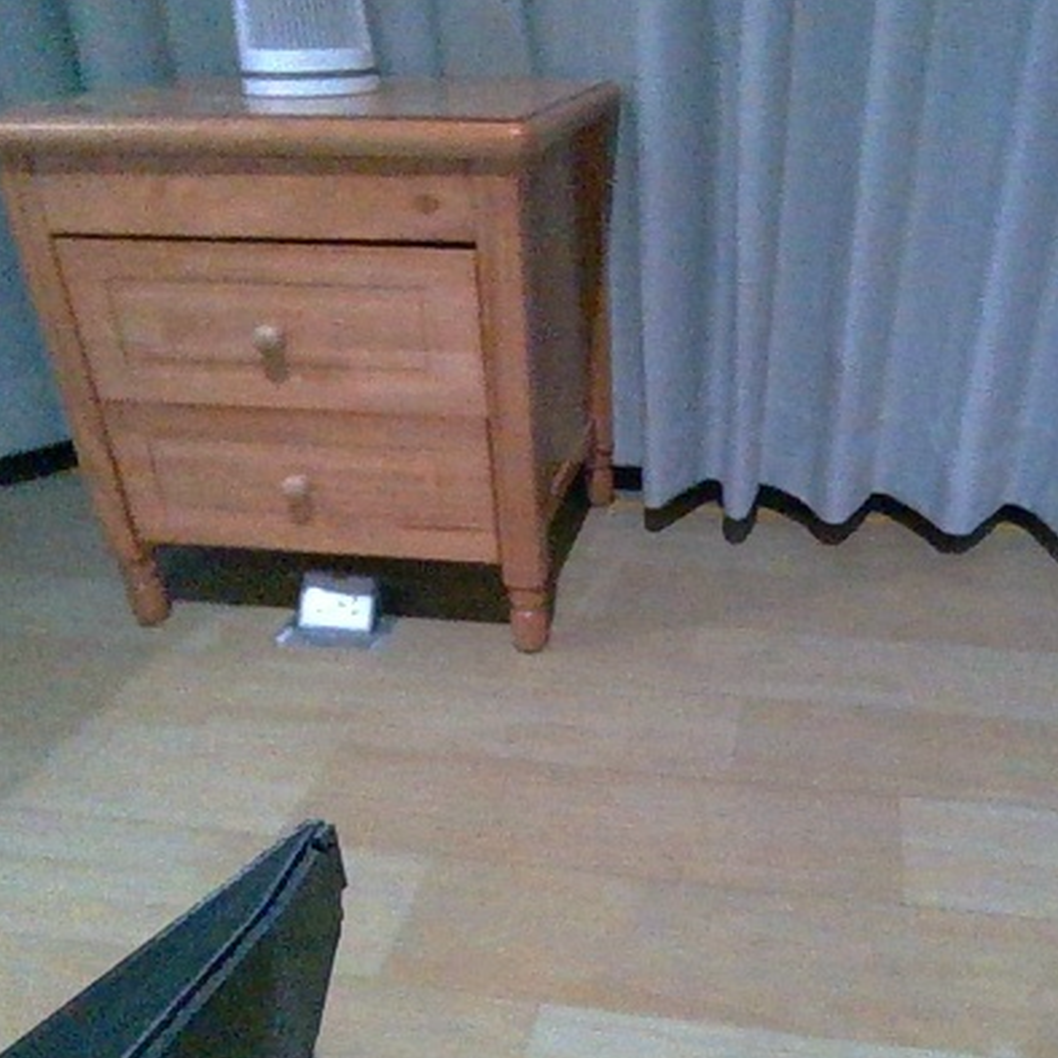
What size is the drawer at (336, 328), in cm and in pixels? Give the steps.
Physical size ≈ 35.2 cm
Edge pixels: (76, 321), (479, 333)
Size in pixels = √((479 − 76)² + (333 − 321)²) = 403 px
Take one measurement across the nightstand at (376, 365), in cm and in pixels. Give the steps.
Physical size ≈ 52.2 cm
Edge pixels: (55, 365), (608, 365)
Size in pixels = 608 − 55 = 553 px
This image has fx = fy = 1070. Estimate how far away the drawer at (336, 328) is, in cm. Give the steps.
Distance = focal length × physical size / size in pixels = 1070 × 35.2 / 403 = 93.5 cm
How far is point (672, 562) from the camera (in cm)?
126.1
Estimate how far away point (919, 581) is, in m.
1.23
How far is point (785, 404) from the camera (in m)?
1.12
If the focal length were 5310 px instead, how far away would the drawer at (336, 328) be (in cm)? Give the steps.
Distance = focal length × physical size / size in pixels = 5310 × 35.2 / 403 = 463.8 cm
